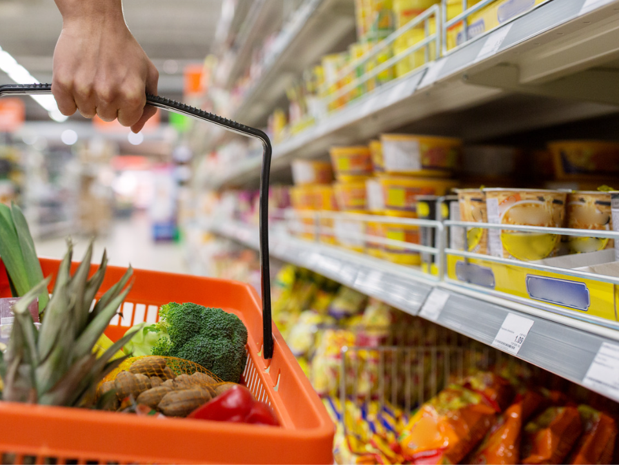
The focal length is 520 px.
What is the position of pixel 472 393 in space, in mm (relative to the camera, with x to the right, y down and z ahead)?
(392, 387, 1234)

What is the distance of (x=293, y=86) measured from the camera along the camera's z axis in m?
2.80

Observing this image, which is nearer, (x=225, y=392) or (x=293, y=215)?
(x=225, y=392)

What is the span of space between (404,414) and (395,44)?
1.05 metres

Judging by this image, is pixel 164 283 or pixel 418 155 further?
pixel 418 155

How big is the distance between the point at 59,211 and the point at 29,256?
42.2ft

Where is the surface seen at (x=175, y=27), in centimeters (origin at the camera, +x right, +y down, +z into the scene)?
(-287, -437, 1105)

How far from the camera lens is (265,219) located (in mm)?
824

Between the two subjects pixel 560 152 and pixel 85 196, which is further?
pixel 85 196

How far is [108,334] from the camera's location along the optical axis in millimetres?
1056

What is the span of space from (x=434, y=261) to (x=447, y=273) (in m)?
0.18

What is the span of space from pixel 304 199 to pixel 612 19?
61.4 inches

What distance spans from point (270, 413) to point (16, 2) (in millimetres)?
10574

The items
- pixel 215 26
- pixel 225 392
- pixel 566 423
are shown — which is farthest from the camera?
pixel 215 26

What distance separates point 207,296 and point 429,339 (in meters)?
0.80

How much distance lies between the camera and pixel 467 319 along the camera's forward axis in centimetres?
90

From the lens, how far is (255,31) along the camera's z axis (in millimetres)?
3237

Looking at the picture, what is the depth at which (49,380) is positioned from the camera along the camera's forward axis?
0.56m

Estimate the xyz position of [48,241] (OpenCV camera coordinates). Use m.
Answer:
(-5.41, 0.19, 10.75)

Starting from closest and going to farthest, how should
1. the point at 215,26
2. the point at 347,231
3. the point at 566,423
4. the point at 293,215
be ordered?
the point at 566,423
the point at 347,231
the point at 293,215
the point at 215,26

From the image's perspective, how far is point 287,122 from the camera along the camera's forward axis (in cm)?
326

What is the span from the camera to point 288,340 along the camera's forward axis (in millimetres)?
2195

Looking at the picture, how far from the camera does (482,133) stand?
1907 mm
